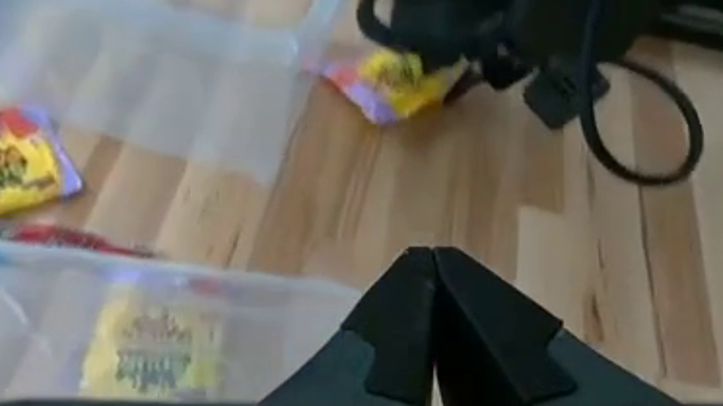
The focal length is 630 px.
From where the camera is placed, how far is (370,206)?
41.4 cm

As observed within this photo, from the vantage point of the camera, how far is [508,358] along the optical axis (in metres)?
0.068

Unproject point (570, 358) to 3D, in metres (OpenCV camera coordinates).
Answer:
(0.022, 0.016, 0.067)

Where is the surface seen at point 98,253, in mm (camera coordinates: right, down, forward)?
(-153, 29, 373)

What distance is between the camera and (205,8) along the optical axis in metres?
0.480

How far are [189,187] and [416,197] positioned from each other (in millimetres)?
147

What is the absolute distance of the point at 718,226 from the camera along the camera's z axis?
0.441m

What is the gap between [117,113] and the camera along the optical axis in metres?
0.390

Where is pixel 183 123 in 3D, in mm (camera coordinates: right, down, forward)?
(-107, -48, 380)

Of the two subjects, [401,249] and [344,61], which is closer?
[401,249]

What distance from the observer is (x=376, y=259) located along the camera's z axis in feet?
1.296

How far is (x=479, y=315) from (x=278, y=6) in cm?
45.5

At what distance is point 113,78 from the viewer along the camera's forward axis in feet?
1.182

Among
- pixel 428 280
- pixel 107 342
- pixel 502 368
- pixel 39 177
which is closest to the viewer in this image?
pixel 502 368

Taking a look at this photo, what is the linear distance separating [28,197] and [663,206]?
1.378 ft

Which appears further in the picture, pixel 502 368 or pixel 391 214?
pixel 391 214

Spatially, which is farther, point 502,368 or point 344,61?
point 344,61

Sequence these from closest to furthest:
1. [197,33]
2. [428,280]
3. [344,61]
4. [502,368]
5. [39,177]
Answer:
[502,368]
[428,280]
[197,33]
[39,177]
[344,61]

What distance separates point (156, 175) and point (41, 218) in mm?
70

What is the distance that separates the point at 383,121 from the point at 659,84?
239 mm

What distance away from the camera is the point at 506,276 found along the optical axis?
402 millimetres

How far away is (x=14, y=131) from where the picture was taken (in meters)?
0.405

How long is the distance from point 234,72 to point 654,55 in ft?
1.231
